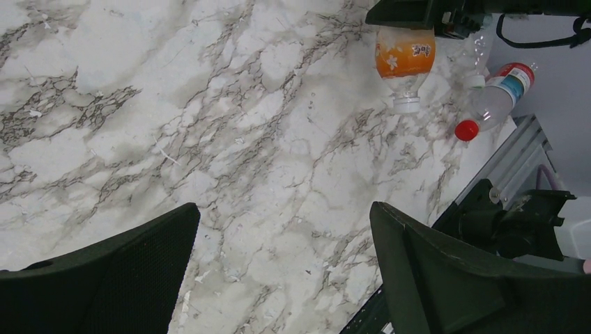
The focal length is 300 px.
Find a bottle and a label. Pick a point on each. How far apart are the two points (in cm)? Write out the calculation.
Bottle: at (405, 45), depth ≈ 31.7 cm
Label: at (513, 78), depth ≈ 50.9 cm
Offset across the image ≈ 25.6 cm
Depth offset = 50.9 - 31.7 = 19.2 cm
Straight-line distance = √(offset across the image² + depth offset²) = √(25.6² + 19.2²) = 32.0 cm
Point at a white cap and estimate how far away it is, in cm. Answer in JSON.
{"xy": [474, 81], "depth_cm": 53.1}
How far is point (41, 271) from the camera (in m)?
0.067
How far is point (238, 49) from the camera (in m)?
0.366
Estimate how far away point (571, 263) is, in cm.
35.2
